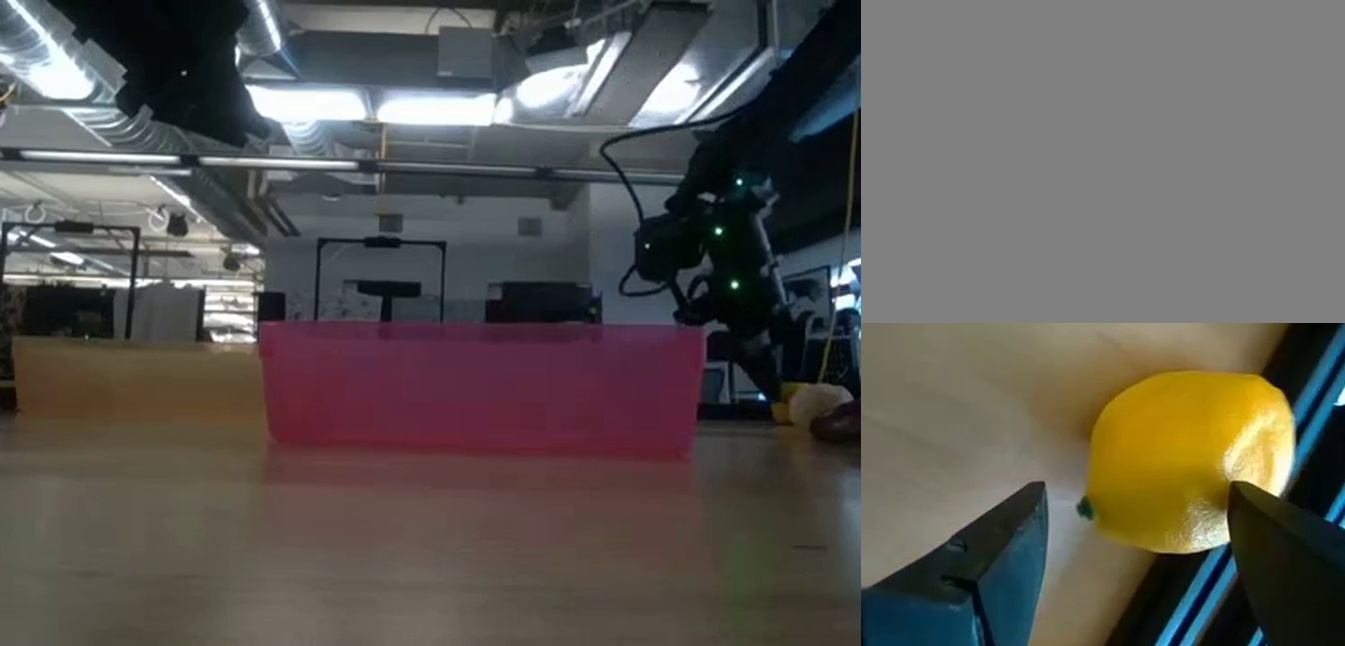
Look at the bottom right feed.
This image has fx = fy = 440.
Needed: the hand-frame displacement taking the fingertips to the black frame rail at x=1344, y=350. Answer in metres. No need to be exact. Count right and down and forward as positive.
(0.08, -0.03, 0.06)
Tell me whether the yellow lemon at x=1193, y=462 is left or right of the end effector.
right
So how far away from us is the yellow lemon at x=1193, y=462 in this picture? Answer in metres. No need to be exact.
0.11
